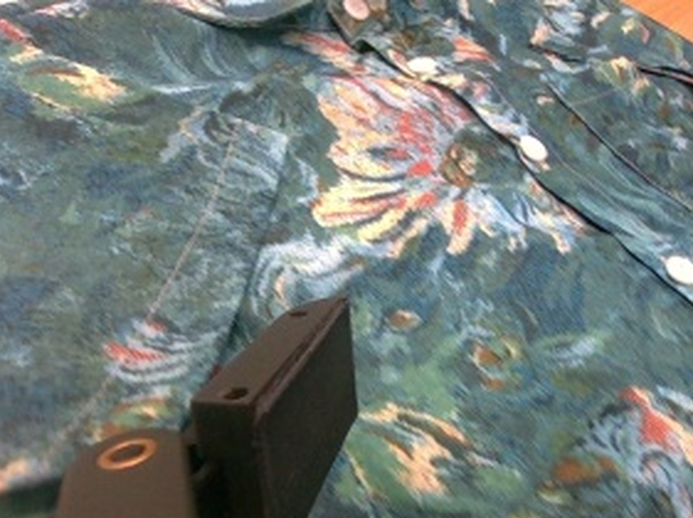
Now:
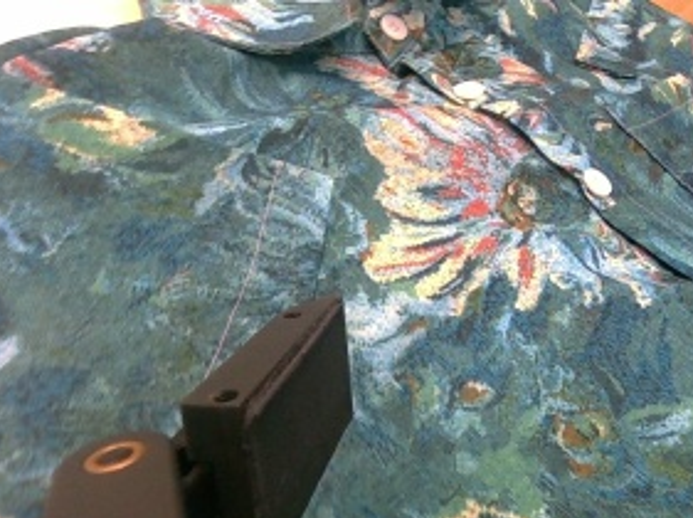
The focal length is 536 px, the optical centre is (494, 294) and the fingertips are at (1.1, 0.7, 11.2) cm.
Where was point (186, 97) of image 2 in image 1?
[157, 62]
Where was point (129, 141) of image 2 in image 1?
[100, 95]
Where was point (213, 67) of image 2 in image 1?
[183, 37]
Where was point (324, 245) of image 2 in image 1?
[277, 193]
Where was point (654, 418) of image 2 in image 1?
[562, 344]
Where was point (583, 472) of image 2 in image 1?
[493, 385]
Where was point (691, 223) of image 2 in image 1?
[621, 188]
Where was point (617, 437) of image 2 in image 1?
[527, 359]
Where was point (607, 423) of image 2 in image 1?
[519, 347]
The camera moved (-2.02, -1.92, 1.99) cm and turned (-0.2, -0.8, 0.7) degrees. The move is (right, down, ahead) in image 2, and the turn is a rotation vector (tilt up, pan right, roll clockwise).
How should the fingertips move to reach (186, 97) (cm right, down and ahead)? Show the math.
In image 1: (157, 62)
Lens distortion: small
With the camera's turn undone = (157, 62) rotated by (0.2, 0.8, -0.7) degrees = (164, 66)
Parallax in y = 66 - 97 = -31 px
Pixels from centre = 66 - 294 = -228 px
Depth = (focal length × move down - pixels from centre × move ahead) / parallax = (536 × (-1.92) - (-228) × 1.99) / (-31) = (-1029.12 - (-453.72)) / (-31) = -575.4 / (-31) = 18.6 cm
Right of the camera = (x - centre x) × depth / focal length = (186 - 494) × 18.6 / 536 = -10.7 cm
Down from the camera = (y - centre y) × depth / focal length = (97 - 294) × 18.6 / 536 = -6.8 cm
Offset = (right, down, depth) - fingertips = (-10.7, -6.8, 18.6) - (1.1, 0.7, 11.2) = (-11.8, -7.5, 7.4) cm
If I closed now, would that point be between the fingertips? no
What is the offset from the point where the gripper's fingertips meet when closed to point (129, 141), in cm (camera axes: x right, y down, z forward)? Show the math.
In image 1: (100, 95)
Lens distortion: small
With the camera's turn undone = (100, 95) rotated by (0.2, 0.8, -0.7) degrees = (109, 100)
Parallax in y = 100 - 141 = -41 px
Pixels from centre = 100 - 294 = -194 px
Depth = (focal length × move down - pixels from centre × move ahead) / parallax = (536 × (-1.92) - (-194) × 1.99) / (-41) = (-1029.12 - (-386.06)) / (-41) = -643.06 / (-41) = 15.7 cm
Right of the camera = (x - centre x) × depth / focal length = (129 - 494) × 15.7 / 536 = -10.7 cm
Down from the camera = (y - centre y) × depth / focal length = (141 - 294) × 15.7 / 536 = -4.5 cm
Offset = (right, down, depth) - fingertips = (-10.7, -4.5, 15.7) - (1.1, 0.7, 11.2) = (-11.8, -5.2, 4.5) cm
If I closed now, would that point be between the fingertips? no
